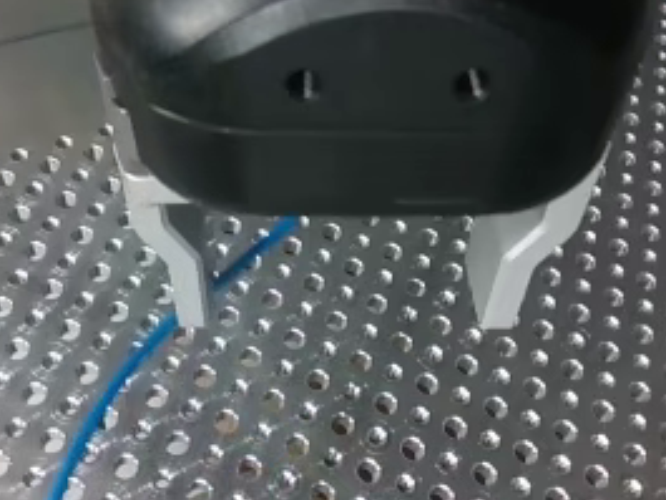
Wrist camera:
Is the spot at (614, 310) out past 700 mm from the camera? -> no
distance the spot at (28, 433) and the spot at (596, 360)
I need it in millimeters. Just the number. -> 229
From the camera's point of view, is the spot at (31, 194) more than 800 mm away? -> no
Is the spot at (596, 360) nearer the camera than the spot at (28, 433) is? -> no
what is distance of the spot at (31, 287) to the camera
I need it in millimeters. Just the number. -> 302
